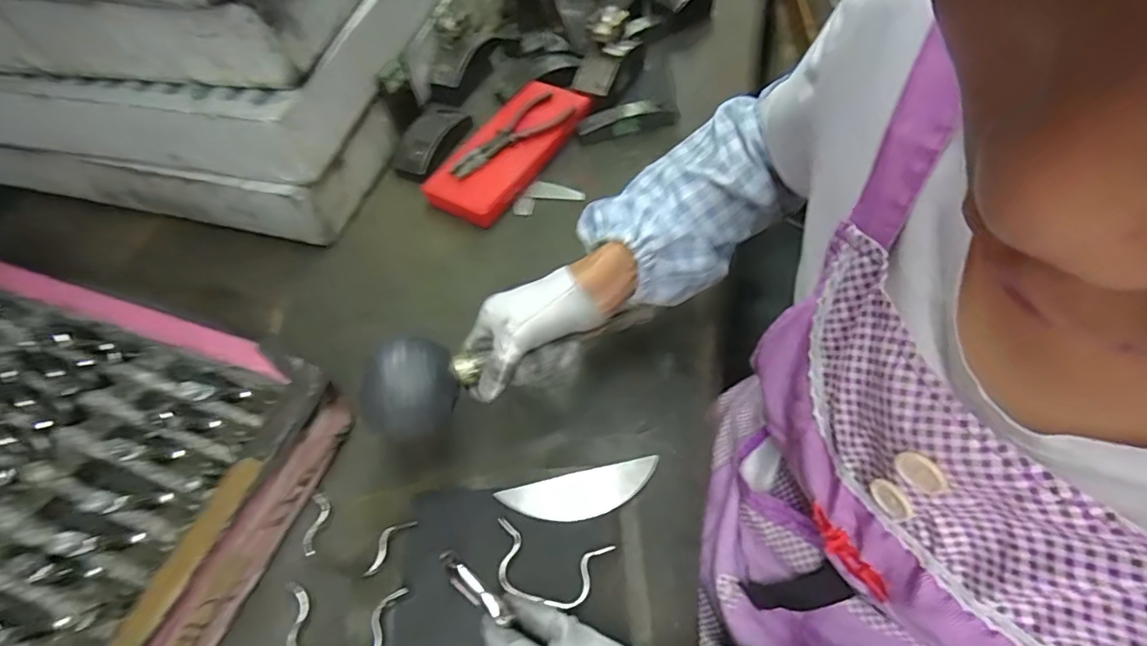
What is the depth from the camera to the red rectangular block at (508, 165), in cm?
71.0
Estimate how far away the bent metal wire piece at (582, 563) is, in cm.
42.5
